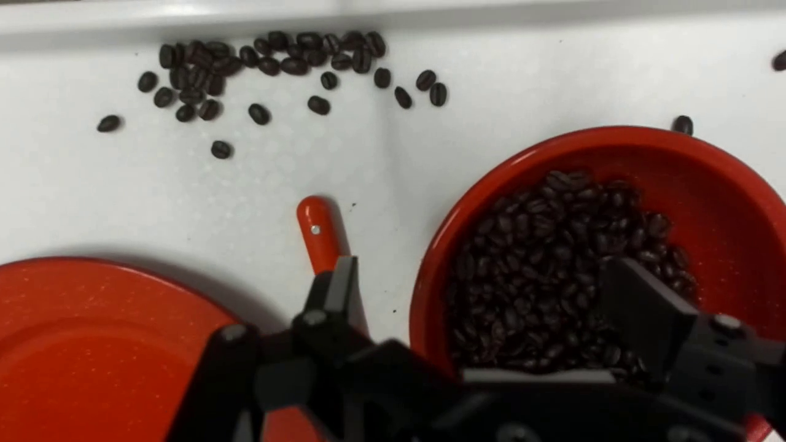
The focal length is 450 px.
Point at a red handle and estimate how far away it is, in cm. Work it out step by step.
Position in the image: (320, 241)
Endpoints: (303, 237), (334, 230)
Apparent size = √((334 - 303)² + (237 - 230)²) = 32 px
True size ≈ 1.6 cm
Distance from the camera = focal length × true size / apparent size = 450 × 1.6 / 32 = 22.5 cm
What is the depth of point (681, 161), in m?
0.179
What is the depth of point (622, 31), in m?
0.216
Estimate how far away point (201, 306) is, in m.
0.221
